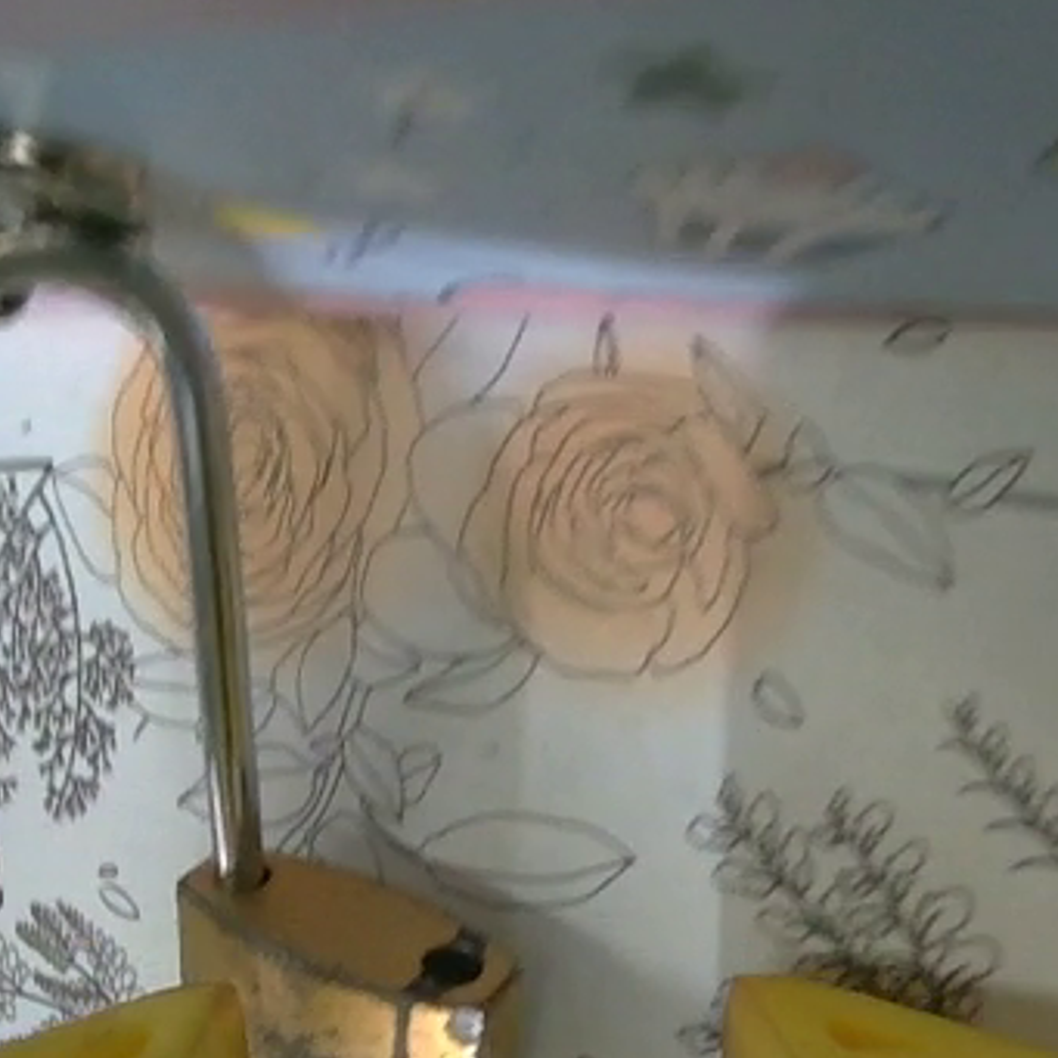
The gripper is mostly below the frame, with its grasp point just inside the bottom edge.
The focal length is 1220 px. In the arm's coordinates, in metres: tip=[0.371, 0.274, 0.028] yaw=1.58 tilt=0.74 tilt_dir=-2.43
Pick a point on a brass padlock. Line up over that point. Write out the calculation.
Brass padlock: at (355, 1044)
Going straight down, the gripper lands at: (486, 1040)
Error right in the picture ~ -0.009 m
Error up in the picture ~ 0.000 m
Picture right, in the arm's axes = (cos(yaw), sin(yaw)) = (cos(1.58), sin(1.58)) = (-0.009, 1.000)
Picture up, in the arm's axes = (-sin(yaw), cos(yaw)) = (-1.000, -0.009)
Move = error right * picture right + error up * picture up = -0.009 * (-0.009, 1.000) + 0.000 * (-1.000, -0.009) = (0.000, -0.009) m
Goal = tip + move = (0.371, 0.274) + (0.000, -0.009) = (0.371, 0.265) m
Distance to move = sqrt(0.000**2 + (-0.009)**2) = 0.009 m
Lined up before the move (within 0.02 m)? 0.009 < 0.02, so yes
